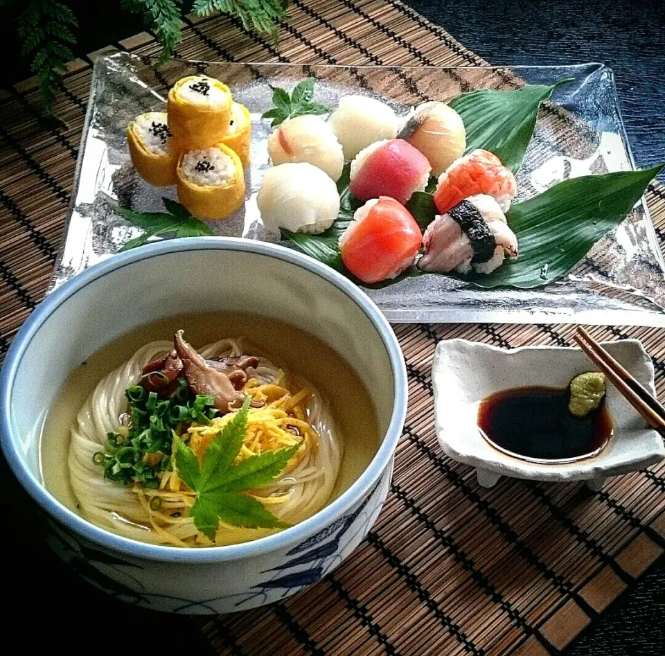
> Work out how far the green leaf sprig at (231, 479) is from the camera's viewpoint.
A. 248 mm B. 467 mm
B.
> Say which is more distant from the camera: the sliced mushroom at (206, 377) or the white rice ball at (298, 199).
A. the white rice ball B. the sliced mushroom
A.
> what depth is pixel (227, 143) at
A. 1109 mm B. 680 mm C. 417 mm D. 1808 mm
B.
